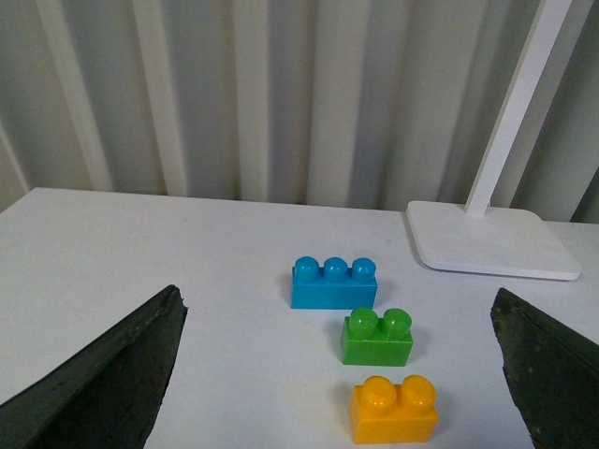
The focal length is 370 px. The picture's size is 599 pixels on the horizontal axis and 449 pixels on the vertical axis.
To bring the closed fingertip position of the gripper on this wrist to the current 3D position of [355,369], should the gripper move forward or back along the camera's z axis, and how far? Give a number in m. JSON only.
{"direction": "forward", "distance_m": 0.271}

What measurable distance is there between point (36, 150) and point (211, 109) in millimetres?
336

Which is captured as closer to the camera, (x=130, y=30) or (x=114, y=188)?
(x=130, y=30)

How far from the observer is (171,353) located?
0.092m

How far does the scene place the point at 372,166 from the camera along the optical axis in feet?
2.202

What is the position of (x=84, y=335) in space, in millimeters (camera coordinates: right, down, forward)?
(-228, 112, 394)

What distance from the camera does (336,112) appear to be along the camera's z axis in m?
0.601

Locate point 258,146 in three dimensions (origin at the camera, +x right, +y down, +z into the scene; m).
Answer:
(-0.068, -0.142, 0.636)

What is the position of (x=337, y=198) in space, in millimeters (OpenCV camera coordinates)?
(70, -57, 681)

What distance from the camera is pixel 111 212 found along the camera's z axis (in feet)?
2.007

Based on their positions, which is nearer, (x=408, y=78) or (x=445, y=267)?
(x=445, y=267)

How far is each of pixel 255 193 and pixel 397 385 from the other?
45.7cm

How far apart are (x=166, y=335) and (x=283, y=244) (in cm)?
47.2

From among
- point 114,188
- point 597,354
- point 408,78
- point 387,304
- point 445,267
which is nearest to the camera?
point 597,354

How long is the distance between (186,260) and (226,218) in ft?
0.424

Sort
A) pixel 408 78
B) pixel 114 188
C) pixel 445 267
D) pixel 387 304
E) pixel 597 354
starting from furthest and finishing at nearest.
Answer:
pixel 114 188 > pixel 408 78 > pixel 445 267 > pixel 387 304 > pixel 597 354

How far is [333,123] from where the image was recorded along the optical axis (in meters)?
0.611

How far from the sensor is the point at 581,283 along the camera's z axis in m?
0.523

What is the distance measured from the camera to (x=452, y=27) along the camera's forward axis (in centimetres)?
53.3

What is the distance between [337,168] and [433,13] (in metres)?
0.268

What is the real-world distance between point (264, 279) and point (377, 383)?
227 mm

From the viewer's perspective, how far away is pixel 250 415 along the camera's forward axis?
0.327 meters

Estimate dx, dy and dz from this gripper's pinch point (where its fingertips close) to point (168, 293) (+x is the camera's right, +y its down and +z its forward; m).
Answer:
(-0.042, -0.003, -0.010)

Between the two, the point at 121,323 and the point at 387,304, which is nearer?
the point at 121,323

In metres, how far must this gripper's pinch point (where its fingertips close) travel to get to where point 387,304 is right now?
0.374

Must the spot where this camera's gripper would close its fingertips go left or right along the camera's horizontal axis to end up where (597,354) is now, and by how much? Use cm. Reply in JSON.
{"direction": "right", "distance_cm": 4.9}

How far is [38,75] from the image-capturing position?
598mm
